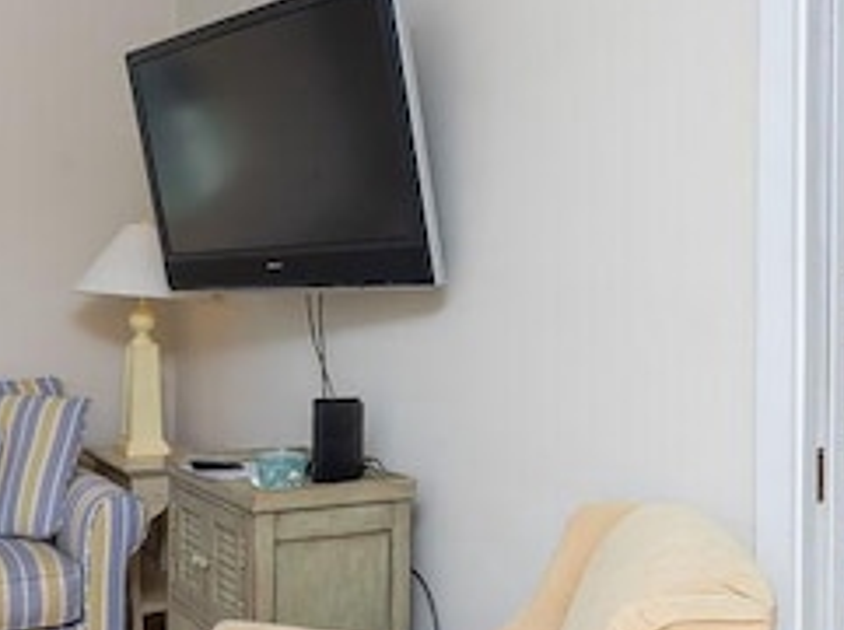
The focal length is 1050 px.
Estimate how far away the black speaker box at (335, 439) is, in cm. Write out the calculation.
Endpoints: (338, 396), (338, 482)
Actual size ≈ 20.7 cm
Size in the image = 482 − 396 = 86 px
Depth = focal length × actual size / size in the image = 1050 × 20.7 / 86 = 252.7 cm
